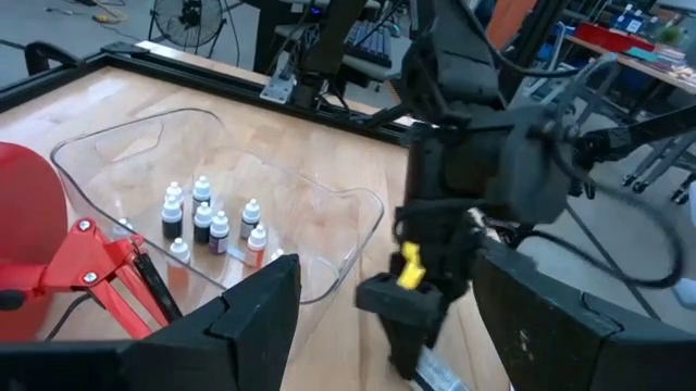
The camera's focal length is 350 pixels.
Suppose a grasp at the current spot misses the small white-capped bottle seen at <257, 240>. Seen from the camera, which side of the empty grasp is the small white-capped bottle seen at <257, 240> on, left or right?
Left.
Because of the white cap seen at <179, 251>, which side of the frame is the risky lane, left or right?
Left.
